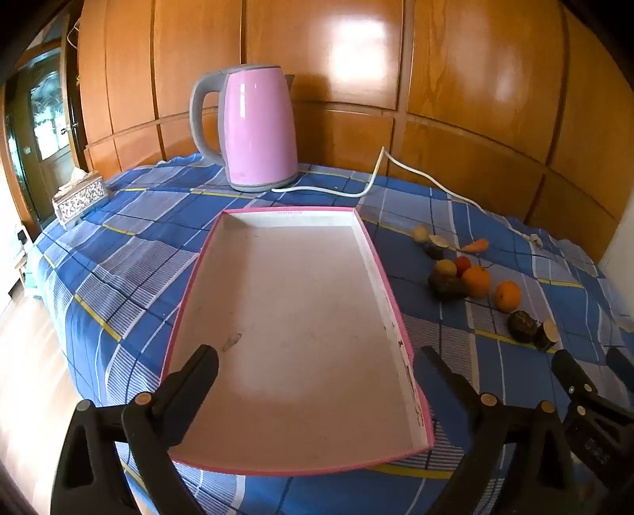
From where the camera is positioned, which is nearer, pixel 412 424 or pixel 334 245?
pixel 412 424

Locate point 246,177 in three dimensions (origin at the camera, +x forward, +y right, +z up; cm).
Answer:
(41.3, -12.7, 18.3)

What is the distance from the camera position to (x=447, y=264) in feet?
0.91

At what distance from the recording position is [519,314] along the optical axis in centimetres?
21.6

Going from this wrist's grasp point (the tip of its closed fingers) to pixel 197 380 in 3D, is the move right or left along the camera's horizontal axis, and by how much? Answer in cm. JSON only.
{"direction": "left", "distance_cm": 4.3}

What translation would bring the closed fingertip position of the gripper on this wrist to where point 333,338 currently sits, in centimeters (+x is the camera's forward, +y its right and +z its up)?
(8.2, 1.6, -2.1)

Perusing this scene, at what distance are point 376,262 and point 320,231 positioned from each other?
0.363 feet

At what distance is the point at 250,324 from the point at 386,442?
15.7 centimetres

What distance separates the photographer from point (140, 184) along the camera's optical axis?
0.54 meters

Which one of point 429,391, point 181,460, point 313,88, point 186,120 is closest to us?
point 429,391

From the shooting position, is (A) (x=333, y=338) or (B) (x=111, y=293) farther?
(B) (x=111, y=293)

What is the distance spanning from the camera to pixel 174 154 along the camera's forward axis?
26.86 inches

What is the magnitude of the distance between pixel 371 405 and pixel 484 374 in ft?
0.41

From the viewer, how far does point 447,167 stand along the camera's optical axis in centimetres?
45.6

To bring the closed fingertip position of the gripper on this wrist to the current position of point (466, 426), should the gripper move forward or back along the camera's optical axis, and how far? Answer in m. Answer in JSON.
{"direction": "back", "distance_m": 0.078}

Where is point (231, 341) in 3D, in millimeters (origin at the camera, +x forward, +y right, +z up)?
(205, -75, -59)

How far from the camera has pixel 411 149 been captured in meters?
0.47

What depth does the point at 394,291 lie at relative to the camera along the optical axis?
0.27 meters

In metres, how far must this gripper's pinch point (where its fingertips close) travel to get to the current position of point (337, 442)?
0.09

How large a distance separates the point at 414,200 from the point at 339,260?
257 millimetres

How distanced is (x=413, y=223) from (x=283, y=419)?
0.35 m

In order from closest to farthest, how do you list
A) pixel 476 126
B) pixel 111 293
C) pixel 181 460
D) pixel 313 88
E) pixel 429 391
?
pixel 429 391, pixel 181 460, pixel 111 293, pixel 476 126, pixel 313 88

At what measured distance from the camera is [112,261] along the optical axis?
0.956ft

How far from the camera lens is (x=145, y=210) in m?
0.41

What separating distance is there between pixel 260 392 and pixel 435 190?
499 mm

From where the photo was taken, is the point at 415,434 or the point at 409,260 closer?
the point at 415,434

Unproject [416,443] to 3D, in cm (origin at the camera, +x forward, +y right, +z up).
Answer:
(13.5, 7.4, -12.2)
